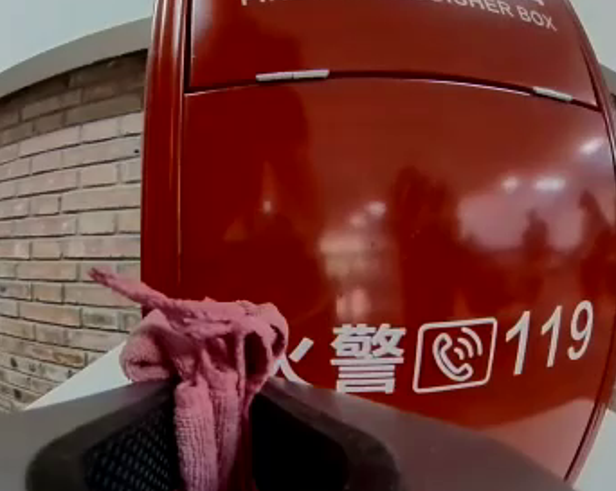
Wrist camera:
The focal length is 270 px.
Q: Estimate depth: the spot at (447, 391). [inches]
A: 5.4 inches or so.
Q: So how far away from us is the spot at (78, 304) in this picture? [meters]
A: Maybe 0.500 meters.
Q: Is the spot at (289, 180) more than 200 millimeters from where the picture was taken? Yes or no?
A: no
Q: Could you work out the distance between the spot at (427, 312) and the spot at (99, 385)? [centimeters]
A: Estimated: 45.9 centimeters.
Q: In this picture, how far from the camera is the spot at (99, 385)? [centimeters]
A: 31.8 centimeters or so.
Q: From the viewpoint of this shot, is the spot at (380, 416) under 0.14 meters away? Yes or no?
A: yes
